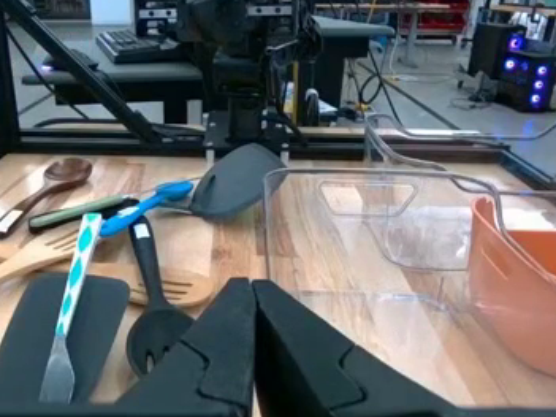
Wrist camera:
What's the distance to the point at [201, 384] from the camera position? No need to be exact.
Looking through the camera, the point at [201, 384] is about 6 cm away.
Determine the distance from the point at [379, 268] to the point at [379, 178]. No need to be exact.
The point at [379, 268] and the point at [379, 178] are 24 cm apart.
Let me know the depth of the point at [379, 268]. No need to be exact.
Along the camera's viewing axis, the point at [379, 268] is 50 cm out.
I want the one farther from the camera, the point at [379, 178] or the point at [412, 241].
Depth comparison of the point at [379, 178] and the point at [412, 241]: the farther is the point at [379, 178].
